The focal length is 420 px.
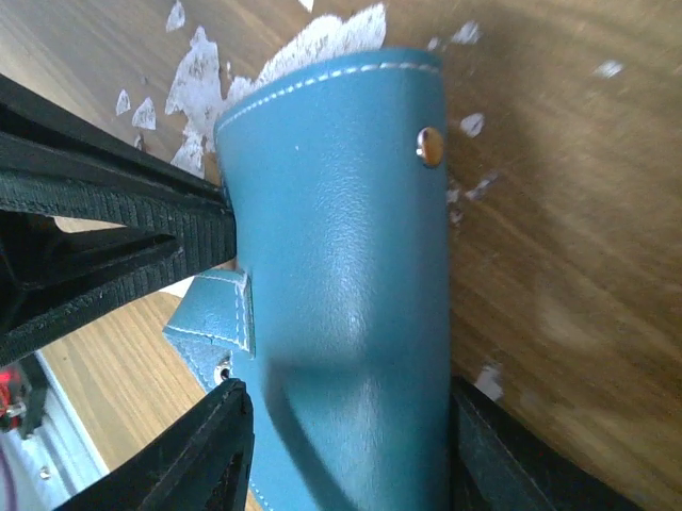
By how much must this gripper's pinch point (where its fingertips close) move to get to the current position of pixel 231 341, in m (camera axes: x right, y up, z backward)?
(-0.029, 0.011, -0.012)

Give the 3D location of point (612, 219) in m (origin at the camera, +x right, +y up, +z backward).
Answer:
(0.049, 0.007, -0.074)

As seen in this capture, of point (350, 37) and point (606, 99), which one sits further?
point (350, 37)

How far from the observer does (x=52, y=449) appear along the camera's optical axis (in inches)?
11.50

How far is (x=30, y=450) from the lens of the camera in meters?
0.32

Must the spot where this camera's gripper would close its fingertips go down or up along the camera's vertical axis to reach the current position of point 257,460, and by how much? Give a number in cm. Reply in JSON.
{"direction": "down", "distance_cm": 1.8}

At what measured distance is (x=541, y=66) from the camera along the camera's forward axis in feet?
0.25

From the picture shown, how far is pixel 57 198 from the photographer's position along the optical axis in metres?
0.09

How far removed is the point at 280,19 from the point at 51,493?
36.5cm

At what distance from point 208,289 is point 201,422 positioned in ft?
0.16

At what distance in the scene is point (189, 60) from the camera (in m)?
0.14

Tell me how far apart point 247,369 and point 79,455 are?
0.24 meters

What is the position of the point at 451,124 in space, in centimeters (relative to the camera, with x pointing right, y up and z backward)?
(2.3, 2.9, -8.9)

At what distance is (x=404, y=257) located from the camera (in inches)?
3.11

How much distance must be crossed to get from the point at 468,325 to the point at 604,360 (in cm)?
2.7

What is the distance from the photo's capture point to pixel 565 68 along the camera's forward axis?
0.07 m

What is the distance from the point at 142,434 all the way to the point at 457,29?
217 mm

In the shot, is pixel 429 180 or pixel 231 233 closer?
pixel 429 180

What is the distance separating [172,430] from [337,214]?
47mm

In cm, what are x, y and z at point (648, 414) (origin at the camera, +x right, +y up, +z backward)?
(5.6, -2.9, -7.6)

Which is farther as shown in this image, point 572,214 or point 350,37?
point 350,37

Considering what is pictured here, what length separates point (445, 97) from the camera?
0.292 ft

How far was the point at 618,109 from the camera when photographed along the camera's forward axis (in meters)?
0.07

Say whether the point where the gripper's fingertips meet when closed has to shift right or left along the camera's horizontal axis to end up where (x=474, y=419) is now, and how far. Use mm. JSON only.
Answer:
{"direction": "right", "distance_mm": 23}

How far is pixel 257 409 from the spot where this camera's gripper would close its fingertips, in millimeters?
23
